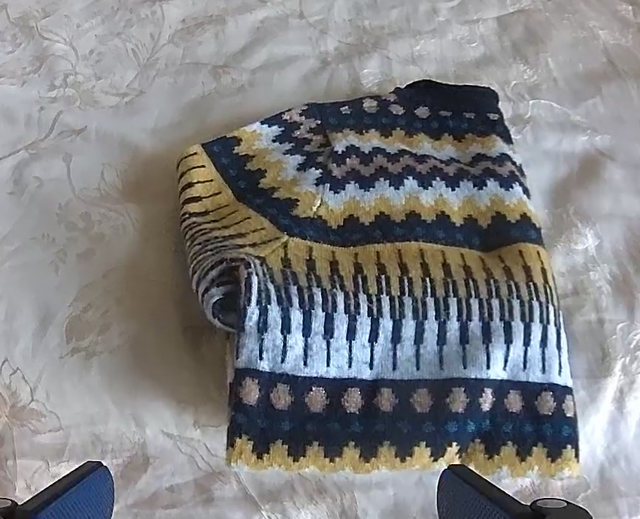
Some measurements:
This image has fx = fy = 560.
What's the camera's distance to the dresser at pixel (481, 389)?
I can't spot any dresser.
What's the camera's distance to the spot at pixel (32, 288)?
Its depth is about 30.2 cm.
